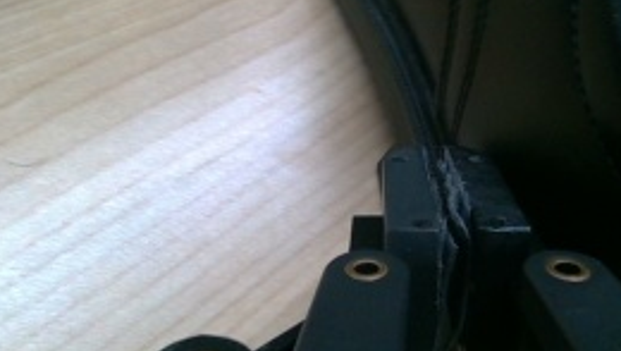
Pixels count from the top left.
From where the picture was taken, the shoe at <545, 39> is about 9.1 cm away.
The image puts the spot at <230, 113> at a depth of 14.1 cm.
The spot at <395, 297> appears at a camera distance of 6.7 cm.
The distance from the camera to the spot at <529, 132> comes out to 8.6 cm.
The distance between the lens and the spot at <211, 266> is 12.6 cm.
